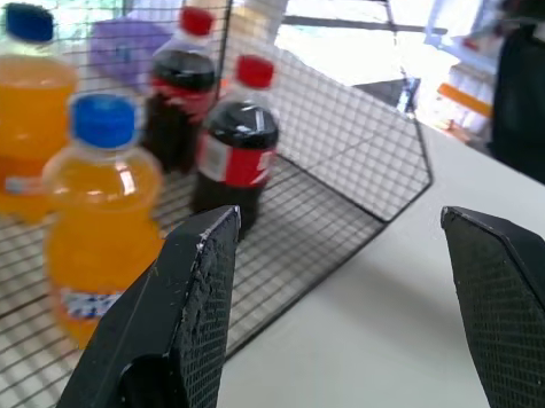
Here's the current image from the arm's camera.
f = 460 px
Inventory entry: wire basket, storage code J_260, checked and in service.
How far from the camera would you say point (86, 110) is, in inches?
That's 8.3 in.
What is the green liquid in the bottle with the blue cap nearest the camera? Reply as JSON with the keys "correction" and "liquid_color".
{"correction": "The liquid in that bottle is not green.", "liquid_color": "orange"}
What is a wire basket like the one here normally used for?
It is normally used for holding and organizing items.
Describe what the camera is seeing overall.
Several drink bottles, some with orange liquid and some with dark liquid, stand in a black wire basket on a pale surface. Two dark gripper fingers with textured pads reach in from the bottom and right of the view. The background is bright and blurry.
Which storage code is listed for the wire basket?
The listed storage code is J_260.
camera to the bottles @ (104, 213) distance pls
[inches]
The bottles @ (104, 213) sits about 9.0 in away.
